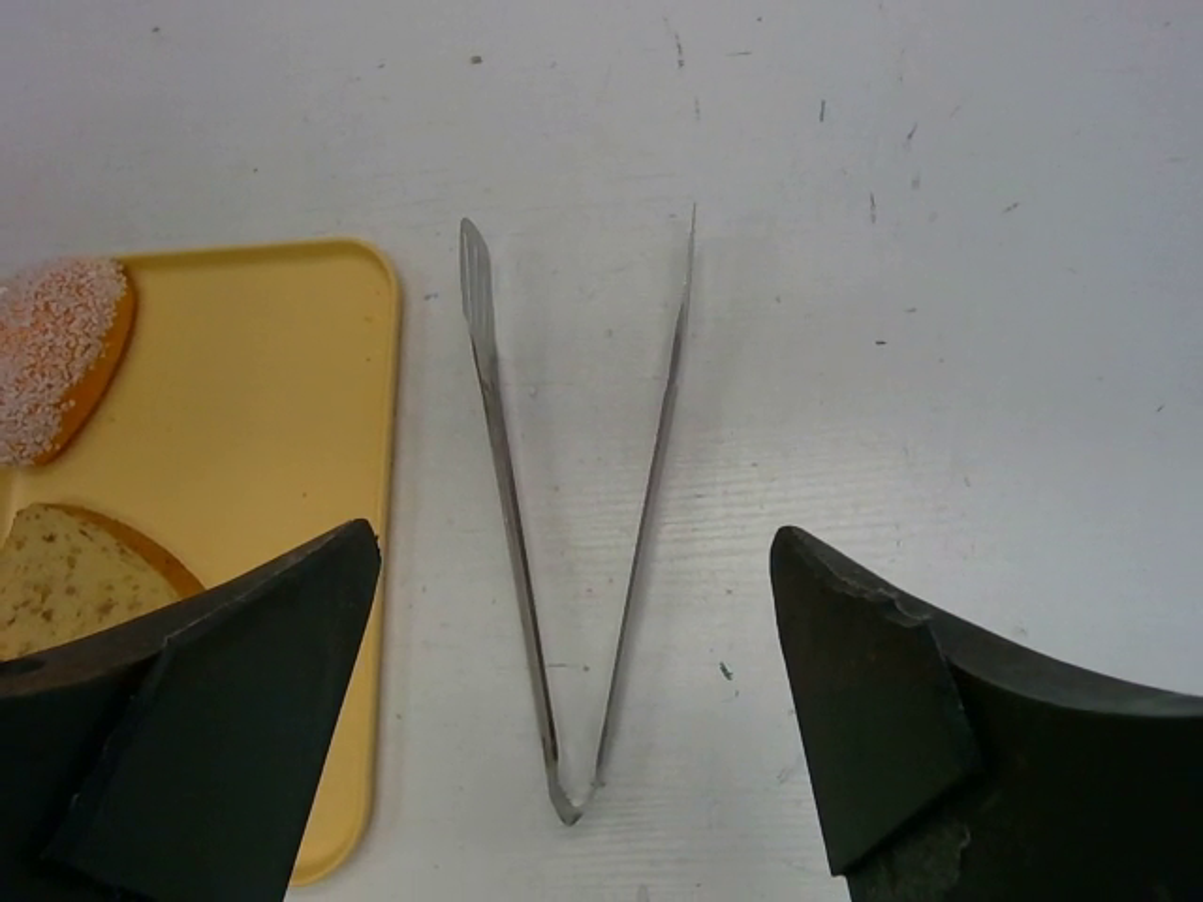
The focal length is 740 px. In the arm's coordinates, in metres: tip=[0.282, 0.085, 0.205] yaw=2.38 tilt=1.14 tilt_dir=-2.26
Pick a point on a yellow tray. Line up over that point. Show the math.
Yellow tray: at (235, 440)
Where the gripper would land: (655, 599)
Error right in the image ≈ -0.215 m
Error up in the image ≈ 0.080 m
Image right, in the arm's axes = (cos(yaw), sin(yaw)) = (cos(2.38), sin(2.38)) = (-0.724, 0.690)
Image up, in the arm's axes = (-sin(yaw), cos(yaw)) = (-0.690, -0.724)
Move = error right × image right + error up × image up = -0.215 × (-0.724, 0.690) + 0.080 × (-0.690, -0.724) = (0.100, -0.206) m
Target = tip + move = (0.282, 0.085) + (0.100, -0.206) = (0.382, -0.121) m
Distance to move = √(0.100² + (-0.206)²) = 0.229 m
Already lined up (within 0.02 m)? 0.229 ≥ 0.02, so no
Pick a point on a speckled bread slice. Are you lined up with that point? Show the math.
Speckled bread slice: at (81, 572)
Where the gripper would land: (655, 599)
Error right in the image ≈ -0.271 m
Error up in the image ≈ 0.010 m
Image right, in the arm's axes = (cos(yaw), sin(yaw)) = (cos(2.38), sin(2.38)) = (-0.724, 0.690)
Image up, in the arm's axes = (-sin(yaw), cos(yaw)) = (-0.690, -0.724)
Move = error right × image right + error up × image up = -0.271 × (-0.724, 0.690) + 0.010 × (-0.690, -0.724) = (0.189, -0.194) m
Target = tip + move = (0.282, 0.085) + (0.189, -0.194) = (0.471, -0.109) m
Distance to move = √(0.189² + (-0.194)²) = 0.271 m
Lined up (within 0.02 m)? 0.271 ≥ 0.02, so no
